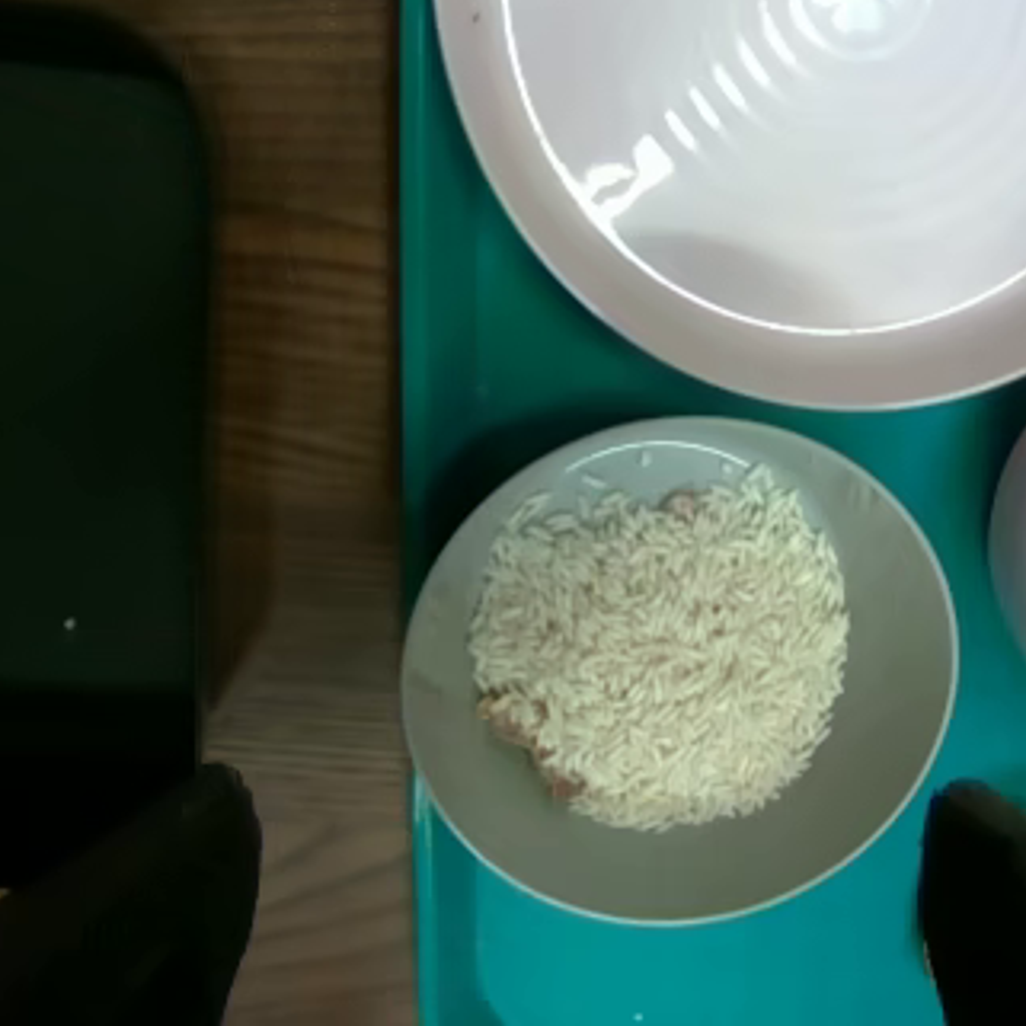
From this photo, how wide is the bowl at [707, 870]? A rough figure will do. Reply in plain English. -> Looks like 12 cm.
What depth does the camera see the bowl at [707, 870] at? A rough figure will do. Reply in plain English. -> I'd say 25 cm.
